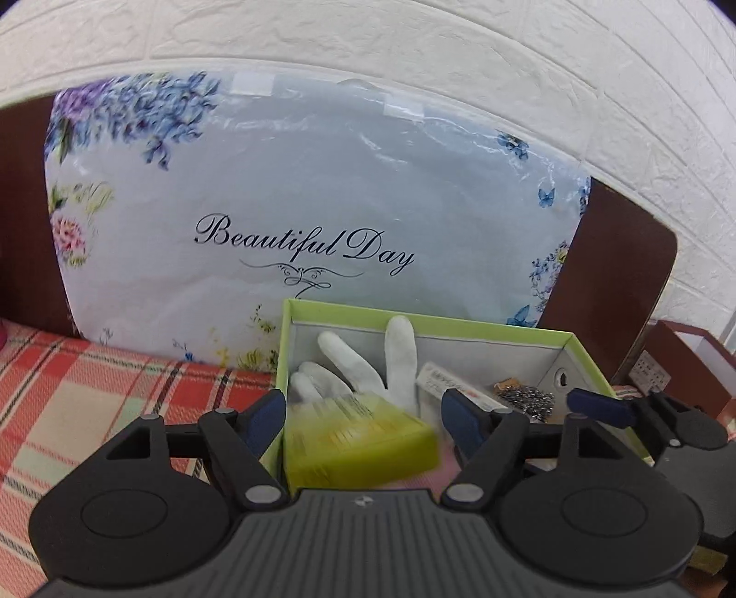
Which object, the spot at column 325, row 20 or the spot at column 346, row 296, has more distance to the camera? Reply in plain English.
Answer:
My answer is the spot at column 346, row 296.
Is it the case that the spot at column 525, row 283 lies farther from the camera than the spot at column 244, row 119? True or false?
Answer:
true
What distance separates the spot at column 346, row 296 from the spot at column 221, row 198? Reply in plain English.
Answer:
Straight line: 12.7cm.
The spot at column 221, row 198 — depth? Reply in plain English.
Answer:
Roughly 22.5cm.
